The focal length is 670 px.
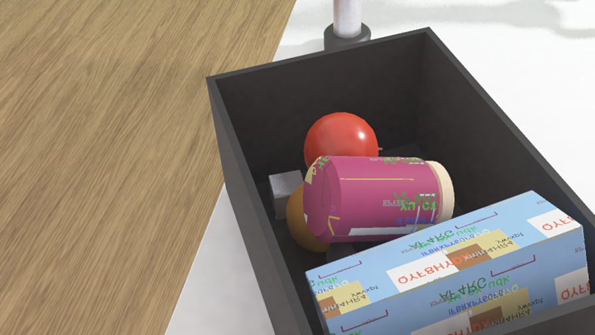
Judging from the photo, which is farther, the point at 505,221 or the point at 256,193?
the point at 256,193

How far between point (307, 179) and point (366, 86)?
0.21m

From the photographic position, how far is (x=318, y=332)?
0.67 m

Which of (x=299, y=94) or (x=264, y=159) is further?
(x=264, y=159)

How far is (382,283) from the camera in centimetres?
49.8

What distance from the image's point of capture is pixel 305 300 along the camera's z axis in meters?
0.70

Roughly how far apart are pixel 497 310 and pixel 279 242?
0.30 m

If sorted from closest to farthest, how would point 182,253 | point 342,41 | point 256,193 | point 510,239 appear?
point 510,239
point 256,193
point 342,41
point 182,253

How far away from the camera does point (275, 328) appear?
2.128 ft

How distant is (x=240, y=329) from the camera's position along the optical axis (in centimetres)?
68.0

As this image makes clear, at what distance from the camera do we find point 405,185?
1.888 feet

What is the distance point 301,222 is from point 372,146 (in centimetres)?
11.0

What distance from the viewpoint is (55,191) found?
1.97 metres

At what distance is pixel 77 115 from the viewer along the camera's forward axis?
87.80 inches

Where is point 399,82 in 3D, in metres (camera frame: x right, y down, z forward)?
(0.120, -0.100, 0.788)

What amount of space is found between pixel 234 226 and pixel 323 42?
394 millimetres

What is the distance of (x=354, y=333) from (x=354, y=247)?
0.17 metres

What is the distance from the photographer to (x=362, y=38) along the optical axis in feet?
3.25

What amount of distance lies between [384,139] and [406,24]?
308mm

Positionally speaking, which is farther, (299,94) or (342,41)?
(342,41)

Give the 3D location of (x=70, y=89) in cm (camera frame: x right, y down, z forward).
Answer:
(-79.6, -27.4, 233.8)

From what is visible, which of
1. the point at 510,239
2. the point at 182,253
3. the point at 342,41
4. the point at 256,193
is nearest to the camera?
the point at 510,239

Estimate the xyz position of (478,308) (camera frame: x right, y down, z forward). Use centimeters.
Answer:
(13.6, 10.6, 50.2)
